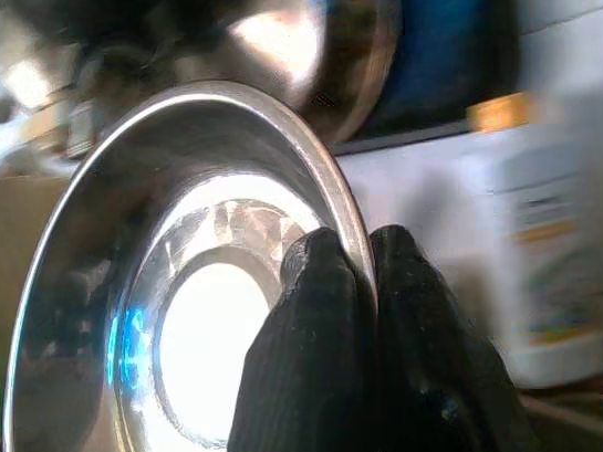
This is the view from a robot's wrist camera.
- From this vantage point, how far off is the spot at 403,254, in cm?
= 8.2
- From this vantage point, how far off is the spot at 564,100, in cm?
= 35.2
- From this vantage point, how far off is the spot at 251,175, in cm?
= 14.9
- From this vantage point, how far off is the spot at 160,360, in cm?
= 16.7
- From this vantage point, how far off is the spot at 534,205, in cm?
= 30.1
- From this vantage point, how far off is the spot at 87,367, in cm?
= 17.6
